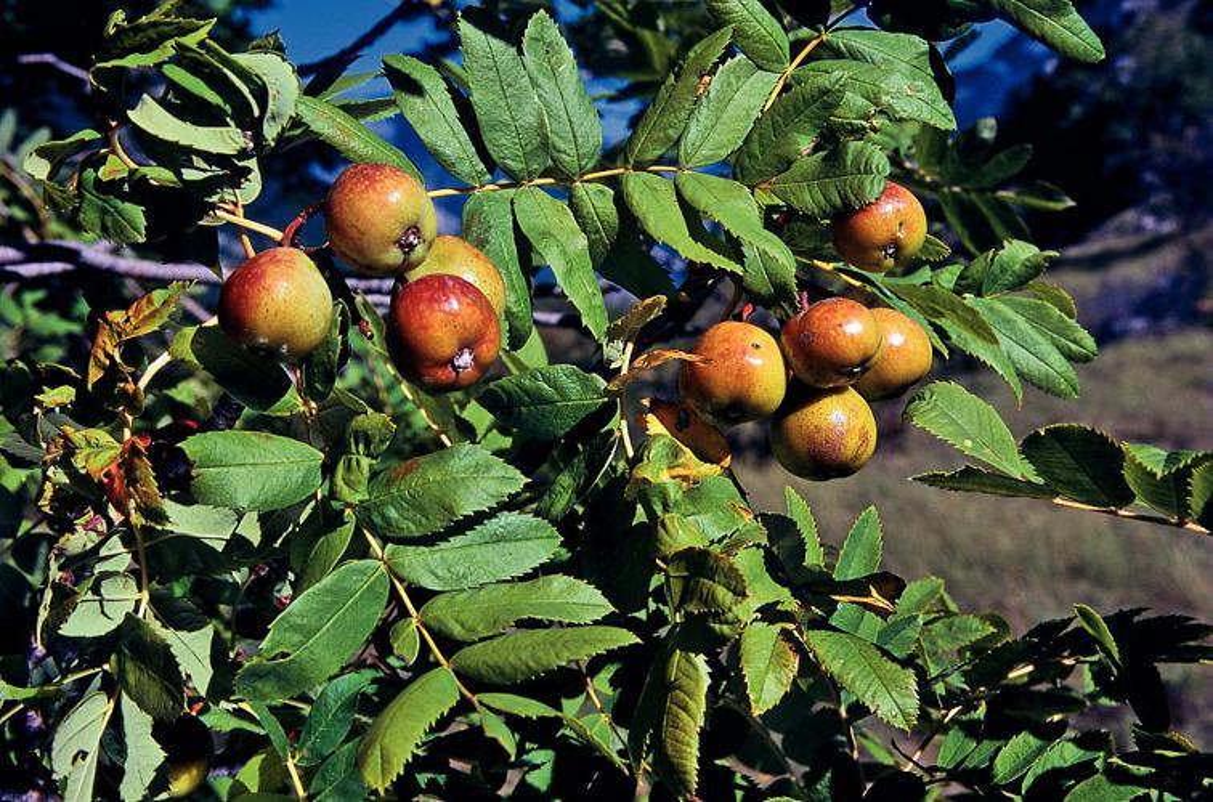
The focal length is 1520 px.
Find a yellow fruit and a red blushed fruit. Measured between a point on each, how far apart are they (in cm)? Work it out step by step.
Yellow fruit: at (735, 374), depth: about 38.5 cm
Red blushed fruit: at (442, 332), depth: about 35.0 cm
Gap across the image: about 7.1 cm
Depth gap = 38.5 - 35.0 = 3.5 cm
Straight-line distance = sqrt(gap across the image^2 + depth gap^2) = sqrt(7.1^2 + 3.5^2) = 7.9 cm
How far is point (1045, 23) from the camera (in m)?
0.41
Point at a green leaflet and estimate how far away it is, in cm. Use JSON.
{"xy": [514, 607], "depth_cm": 35.5}
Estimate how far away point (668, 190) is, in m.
0.39
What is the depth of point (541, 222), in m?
0.39
